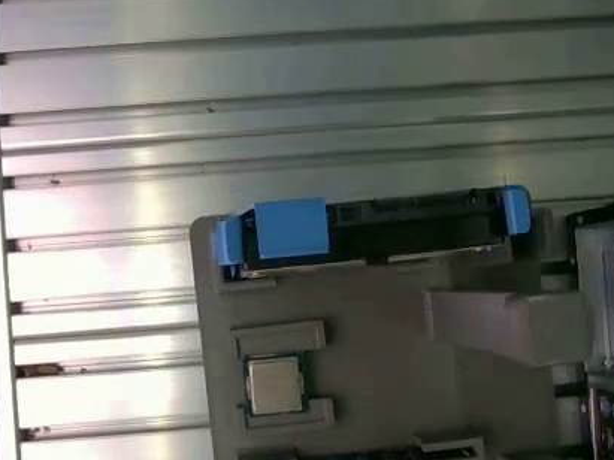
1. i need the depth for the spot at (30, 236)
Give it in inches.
The depth is 14.2 inches.
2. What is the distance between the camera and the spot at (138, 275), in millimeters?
I'd estimate 365 millimeters.
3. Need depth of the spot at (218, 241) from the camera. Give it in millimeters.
The spot at (218, 241) sits about 220 millimeters away.
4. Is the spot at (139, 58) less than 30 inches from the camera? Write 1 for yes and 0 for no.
1
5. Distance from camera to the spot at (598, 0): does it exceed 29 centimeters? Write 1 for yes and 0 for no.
1
